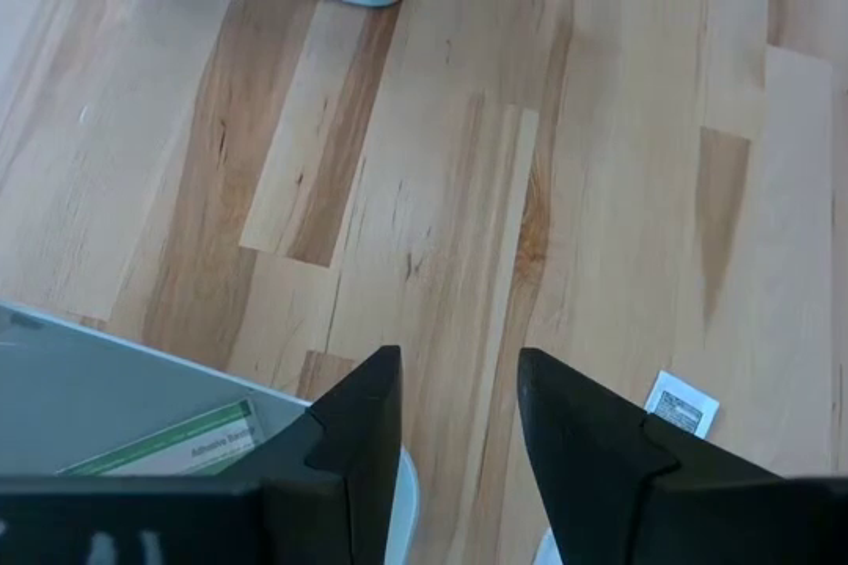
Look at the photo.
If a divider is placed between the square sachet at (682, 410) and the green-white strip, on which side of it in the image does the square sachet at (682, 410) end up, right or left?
right

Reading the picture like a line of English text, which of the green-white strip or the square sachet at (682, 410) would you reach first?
the green-white strip

